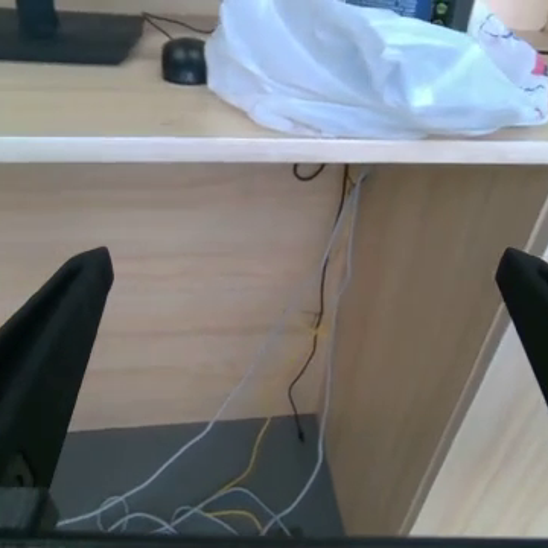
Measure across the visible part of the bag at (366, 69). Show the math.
Actual span ≈ 27.8 cm
Edge pixels: (209, 69), (547, 69)
Apparent span = 547 − 209 = 338 px
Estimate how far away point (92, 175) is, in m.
0.78
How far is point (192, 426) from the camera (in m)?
1.15
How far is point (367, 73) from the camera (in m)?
0.31
